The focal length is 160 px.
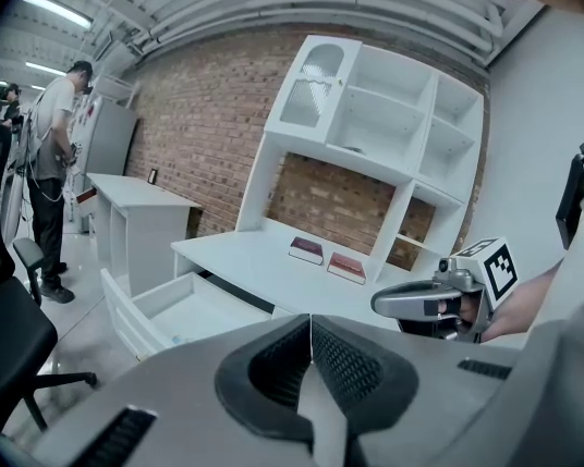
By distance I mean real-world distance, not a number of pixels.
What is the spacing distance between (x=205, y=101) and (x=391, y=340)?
1.826 m

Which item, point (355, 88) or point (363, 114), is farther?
point (363, 114)

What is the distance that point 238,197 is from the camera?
1162 millimetres

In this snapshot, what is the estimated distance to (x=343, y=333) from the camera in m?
0.081

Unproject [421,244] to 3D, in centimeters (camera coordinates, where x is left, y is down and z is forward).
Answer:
(-58.7, 5.0, 62.0)

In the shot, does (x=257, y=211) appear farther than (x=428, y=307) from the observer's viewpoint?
Yes

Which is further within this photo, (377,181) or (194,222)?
(194,222)

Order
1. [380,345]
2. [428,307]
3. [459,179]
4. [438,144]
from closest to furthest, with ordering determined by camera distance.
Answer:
[380,345] → [428,307] → [459,179] → [438,144]

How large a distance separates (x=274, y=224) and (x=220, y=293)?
1.836ft

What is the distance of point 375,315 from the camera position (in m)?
0.443

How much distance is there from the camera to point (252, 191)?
823mm

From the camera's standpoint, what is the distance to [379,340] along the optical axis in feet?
0.211

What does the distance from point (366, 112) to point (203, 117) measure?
4.266 ft

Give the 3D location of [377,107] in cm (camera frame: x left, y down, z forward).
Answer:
(-41.0, -63.9, 63.6)

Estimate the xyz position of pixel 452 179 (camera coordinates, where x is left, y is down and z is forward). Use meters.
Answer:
(-0.850, -0.300, 0.620)

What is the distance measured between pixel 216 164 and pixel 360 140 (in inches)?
40.80

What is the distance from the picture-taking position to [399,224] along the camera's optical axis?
2.005 feet

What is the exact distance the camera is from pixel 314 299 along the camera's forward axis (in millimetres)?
451

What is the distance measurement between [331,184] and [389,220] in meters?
0.407

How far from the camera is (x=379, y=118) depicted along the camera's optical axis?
0.713 meters

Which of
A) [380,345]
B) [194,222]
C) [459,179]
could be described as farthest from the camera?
[194,222]

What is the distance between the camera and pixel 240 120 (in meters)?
1.085

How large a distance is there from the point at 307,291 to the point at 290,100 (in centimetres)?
82.8
